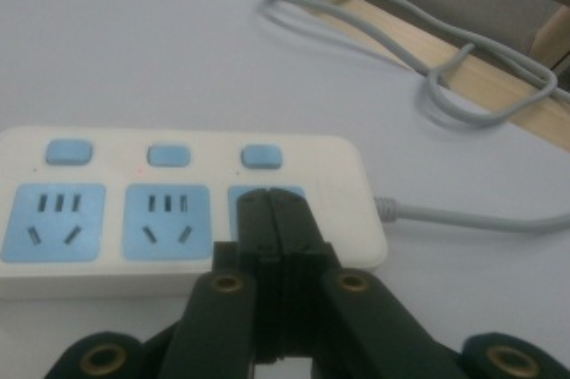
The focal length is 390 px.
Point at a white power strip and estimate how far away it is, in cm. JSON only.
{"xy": [103, 212], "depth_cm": 15.2}
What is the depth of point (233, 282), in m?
0.074
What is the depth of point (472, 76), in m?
0.323
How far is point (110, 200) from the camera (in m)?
0.155
